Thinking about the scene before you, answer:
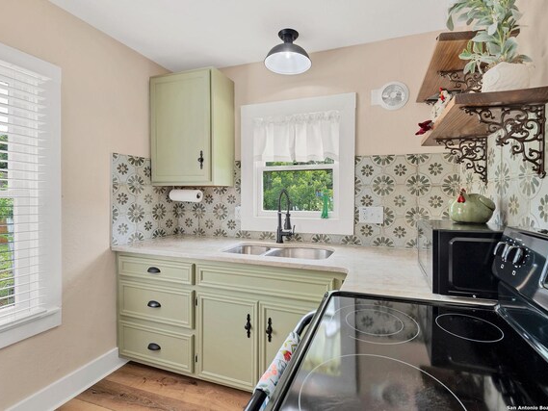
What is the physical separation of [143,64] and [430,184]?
2394mm

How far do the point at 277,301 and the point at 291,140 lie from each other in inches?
50.4

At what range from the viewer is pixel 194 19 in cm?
190

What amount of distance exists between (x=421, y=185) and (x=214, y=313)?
5.43 feet

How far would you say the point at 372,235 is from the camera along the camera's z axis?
2181 mm

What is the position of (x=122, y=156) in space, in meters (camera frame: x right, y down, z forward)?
(-1.14, -0.37, 2.26)

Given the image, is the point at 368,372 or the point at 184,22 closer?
the point at 368,372

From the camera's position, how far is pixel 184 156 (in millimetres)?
2398

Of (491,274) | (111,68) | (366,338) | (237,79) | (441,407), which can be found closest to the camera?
(441,407)

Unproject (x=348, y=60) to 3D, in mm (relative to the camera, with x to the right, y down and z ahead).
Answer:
(560, -1095, 2215)

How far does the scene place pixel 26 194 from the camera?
168 centimetres

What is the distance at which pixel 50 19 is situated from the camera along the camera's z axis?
5.82ft

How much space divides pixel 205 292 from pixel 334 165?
1.34 m

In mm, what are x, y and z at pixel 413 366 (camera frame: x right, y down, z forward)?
(313, 360, 654)

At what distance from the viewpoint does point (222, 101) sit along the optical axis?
242 cm

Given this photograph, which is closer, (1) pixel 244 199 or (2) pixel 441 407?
(2) pixel 441 407

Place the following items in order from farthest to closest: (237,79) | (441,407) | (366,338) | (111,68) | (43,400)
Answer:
(237,79) → (111,68) → (43,400) → (366,338) → (441,407)

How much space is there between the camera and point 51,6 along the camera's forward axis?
178 centimetres

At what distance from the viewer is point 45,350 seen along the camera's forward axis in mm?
1775

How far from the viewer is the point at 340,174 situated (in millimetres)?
2252

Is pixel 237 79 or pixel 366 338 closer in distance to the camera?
pixel 366 338

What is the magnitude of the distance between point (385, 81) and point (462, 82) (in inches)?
33.4

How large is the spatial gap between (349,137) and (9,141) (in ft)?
6.77
